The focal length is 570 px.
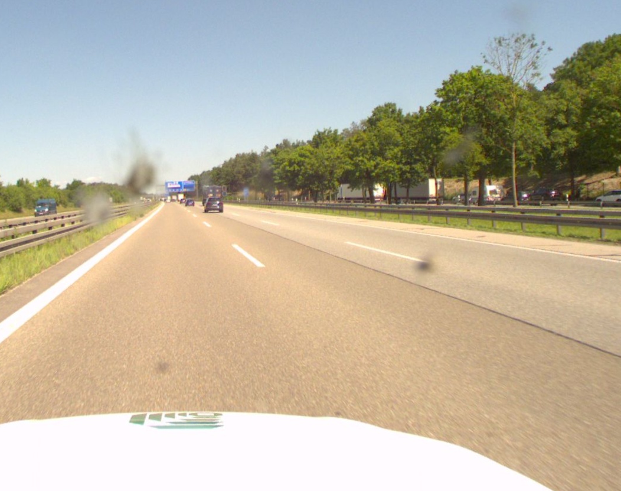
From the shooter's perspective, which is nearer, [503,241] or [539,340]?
[539,340]

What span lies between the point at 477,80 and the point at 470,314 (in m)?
47.2

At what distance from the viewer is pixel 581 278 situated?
37.1ft

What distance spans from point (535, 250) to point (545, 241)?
10.2ft

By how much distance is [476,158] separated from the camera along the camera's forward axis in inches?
1810

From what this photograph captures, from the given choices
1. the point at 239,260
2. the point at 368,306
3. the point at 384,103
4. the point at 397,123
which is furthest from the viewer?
the point at 384,103

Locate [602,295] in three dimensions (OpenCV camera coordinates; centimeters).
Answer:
(391, 64, 945)

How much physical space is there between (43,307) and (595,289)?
8191 millimetres

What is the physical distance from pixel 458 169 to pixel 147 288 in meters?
39.5

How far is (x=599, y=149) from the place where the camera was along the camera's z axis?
36.6m

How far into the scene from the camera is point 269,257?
14177 mm

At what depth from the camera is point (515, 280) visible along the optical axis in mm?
10744

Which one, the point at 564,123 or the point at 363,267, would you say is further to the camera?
the point at 564,123

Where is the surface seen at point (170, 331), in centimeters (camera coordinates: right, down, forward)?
(-160, 97, 639)

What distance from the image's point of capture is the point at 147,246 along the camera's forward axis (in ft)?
57.1

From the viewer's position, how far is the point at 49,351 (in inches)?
209

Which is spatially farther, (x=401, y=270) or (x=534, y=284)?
(x=401, y=270)

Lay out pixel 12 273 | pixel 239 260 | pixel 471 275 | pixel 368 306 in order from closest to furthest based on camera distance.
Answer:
pixel 368 306 < pixel 12 273 < pixel 471 275 < pixel 239 260

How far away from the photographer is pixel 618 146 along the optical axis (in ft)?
117

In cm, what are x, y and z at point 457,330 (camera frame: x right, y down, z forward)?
(147, 89, 690)

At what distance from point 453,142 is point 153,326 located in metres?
40.9

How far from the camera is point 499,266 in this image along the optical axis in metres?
12.9

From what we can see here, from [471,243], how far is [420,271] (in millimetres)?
7151
